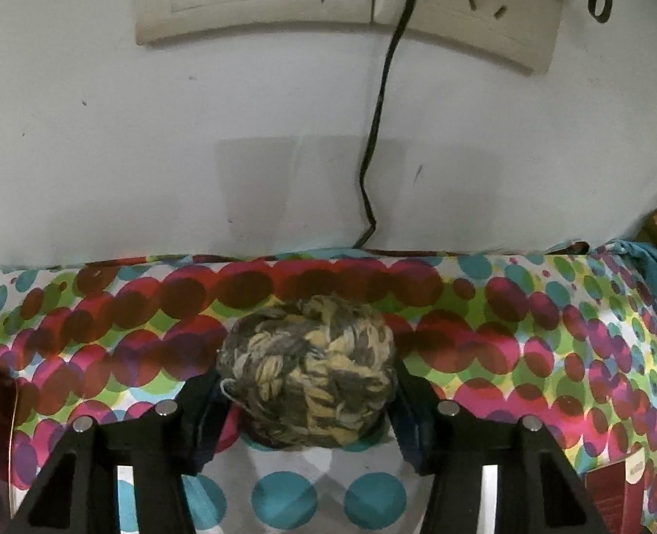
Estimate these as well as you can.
| the spot at pixel [121, 280] distance from viewpoint | 14 cm |
| camera-to-spot at pixel [529, 253] distance | 19 cm |
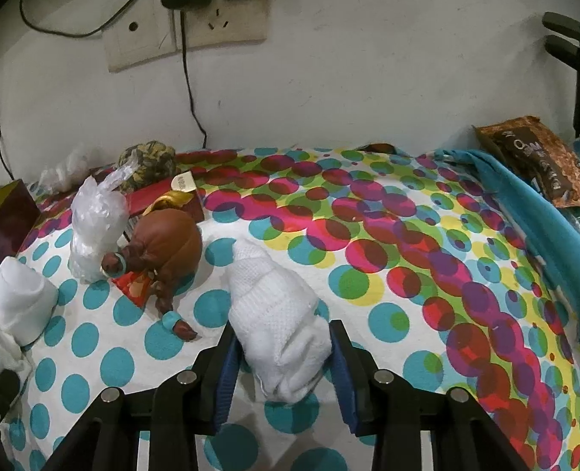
| the spot at pixel [426, 102] distance from viewpoint | 23 cm |
| camera-to-spot at pixel [265, 458] distance | 8 cm |
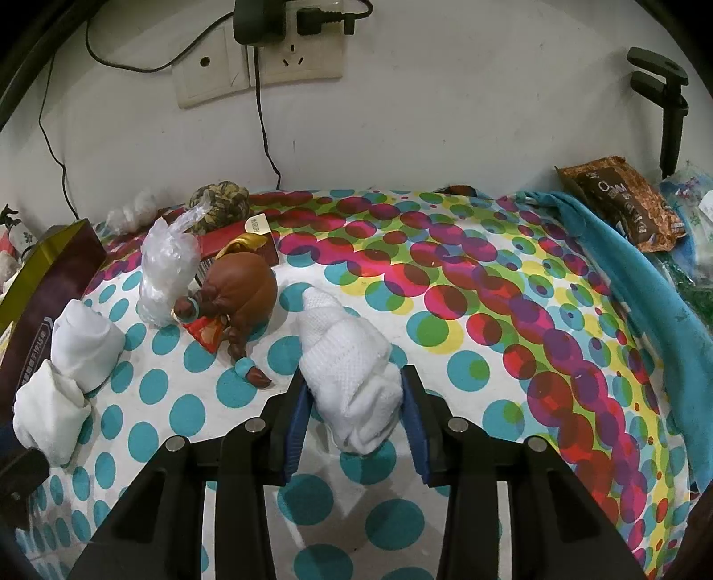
| the spot at pixel [195, 176] distance from viewpoint | 25 cm |
| camera-to-spot at pixel [552, 255] distance | 20 cm |
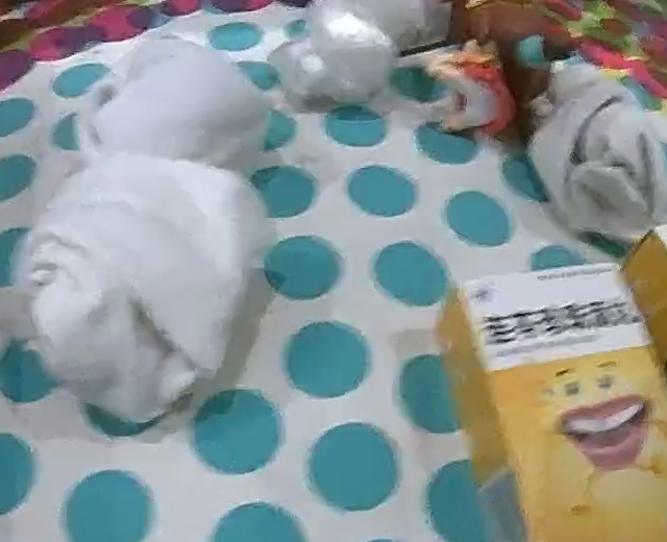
| the spot at pixel [101, 513] distance from viewpoint | 15 cm |
| camera-to-spot at pixel [627, 404] distance | 15 cm |
